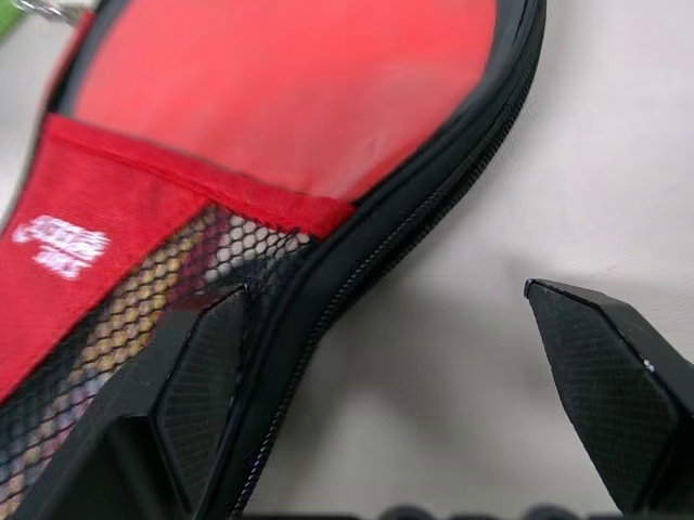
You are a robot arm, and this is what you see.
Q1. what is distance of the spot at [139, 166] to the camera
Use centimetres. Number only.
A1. 13.6

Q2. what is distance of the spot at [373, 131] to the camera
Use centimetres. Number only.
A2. 11.5

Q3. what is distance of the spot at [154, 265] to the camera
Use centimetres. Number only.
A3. 12.0

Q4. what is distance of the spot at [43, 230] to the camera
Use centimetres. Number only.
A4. 13.6

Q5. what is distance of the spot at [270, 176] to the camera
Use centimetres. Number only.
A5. 11.7

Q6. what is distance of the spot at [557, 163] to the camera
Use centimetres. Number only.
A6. 12.5

